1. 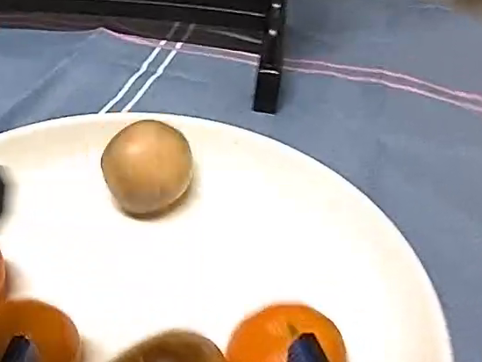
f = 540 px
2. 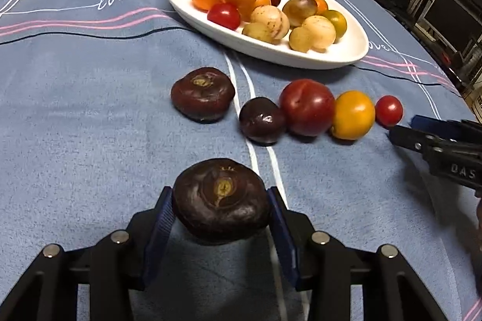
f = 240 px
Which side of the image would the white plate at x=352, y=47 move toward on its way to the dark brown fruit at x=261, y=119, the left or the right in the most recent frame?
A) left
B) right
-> A)
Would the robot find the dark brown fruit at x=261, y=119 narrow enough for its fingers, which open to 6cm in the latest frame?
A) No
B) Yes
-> B)
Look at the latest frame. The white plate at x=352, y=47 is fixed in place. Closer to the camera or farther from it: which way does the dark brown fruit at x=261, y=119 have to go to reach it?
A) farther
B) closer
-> A)
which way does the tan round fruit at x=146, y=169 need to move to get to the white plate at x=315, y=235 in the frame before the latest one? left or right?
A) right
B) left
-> A)
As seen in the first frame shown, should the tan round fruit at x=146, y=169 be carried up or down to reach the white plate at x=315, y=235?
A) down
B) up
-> A)
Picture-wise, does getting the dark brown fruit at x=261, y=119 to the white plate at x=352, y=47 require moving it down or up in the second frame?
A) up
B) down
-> A)
